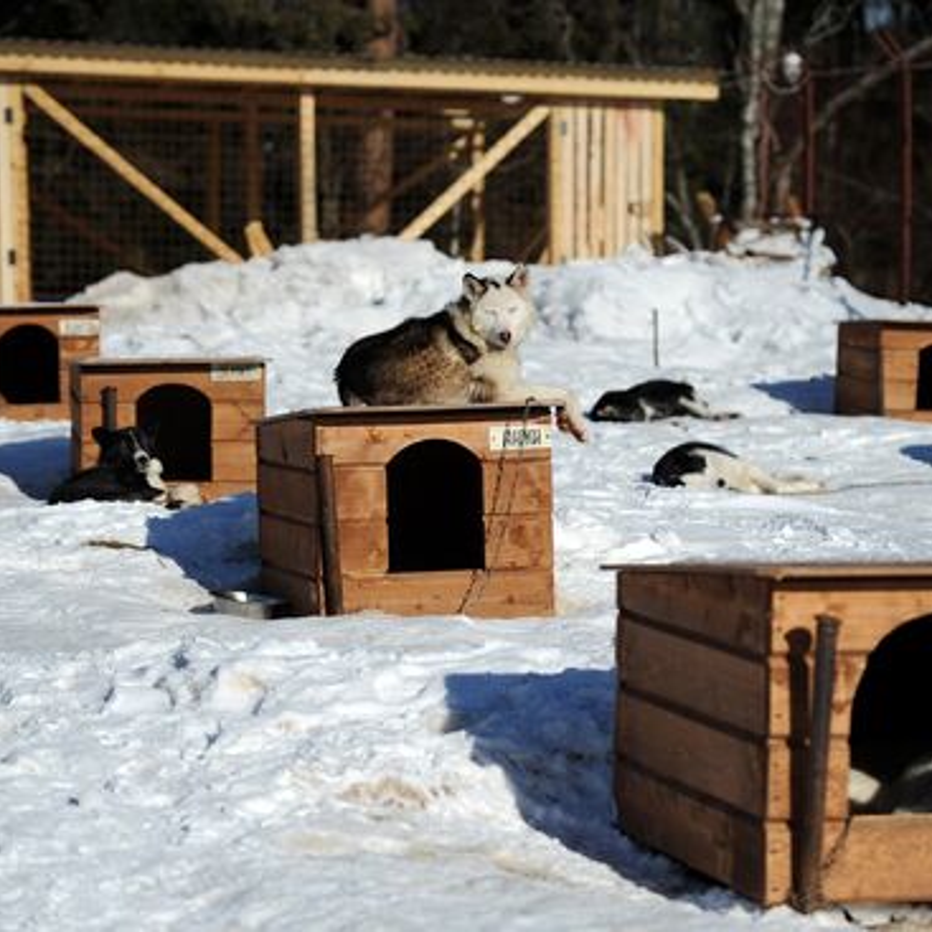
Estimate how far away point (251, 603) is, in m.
10.793
